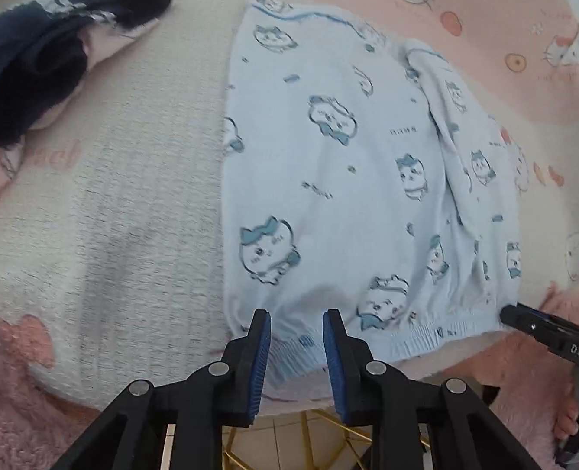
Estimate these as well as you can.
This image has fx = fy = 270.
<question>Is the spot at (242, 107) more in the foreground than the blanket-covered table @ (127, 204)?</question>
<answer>no</answer>
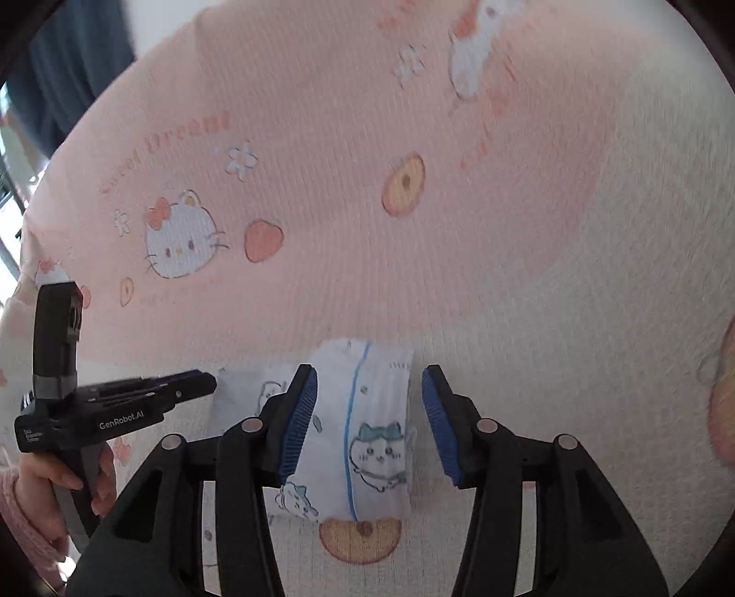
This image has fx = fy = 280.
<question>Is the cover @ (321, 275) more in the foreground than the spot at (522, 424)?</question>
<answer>no</answer>
